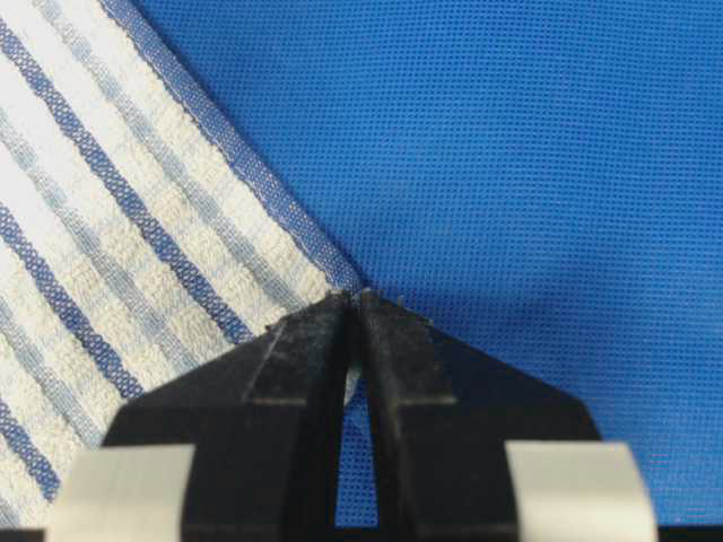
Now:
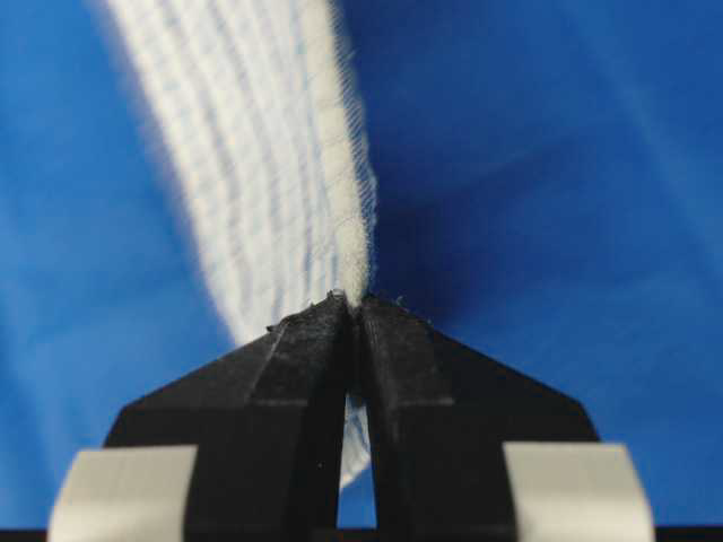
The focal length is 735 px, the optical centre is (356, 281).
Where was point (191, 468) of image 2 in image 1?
on the gripper
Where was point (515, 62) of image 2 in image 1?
out of view
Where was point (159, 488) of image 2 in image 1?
on the gripper
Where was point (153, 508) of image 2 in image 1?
on the gripper
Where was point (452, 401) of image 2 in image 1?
on the gripper
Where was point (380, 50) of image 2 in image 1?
out of view
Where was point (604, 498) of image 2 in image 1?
on the gripper
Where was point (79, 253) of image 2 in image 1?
out of view
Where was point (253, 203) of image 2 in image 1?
out of view
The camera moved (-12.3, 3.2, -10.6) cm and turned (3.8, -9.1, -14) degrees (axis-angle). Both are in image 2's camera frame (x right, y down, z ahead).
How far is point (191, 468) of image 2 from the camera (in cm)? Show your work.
Same point in image 1: it moves with the camera, so can't triangulate
Depth by eye ≈ 7.7 cm
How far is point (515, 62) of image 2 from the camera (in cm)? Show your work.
Same point in image 1: out of view, so can't triangulate
Depth by eye ≈ 30.7 cm
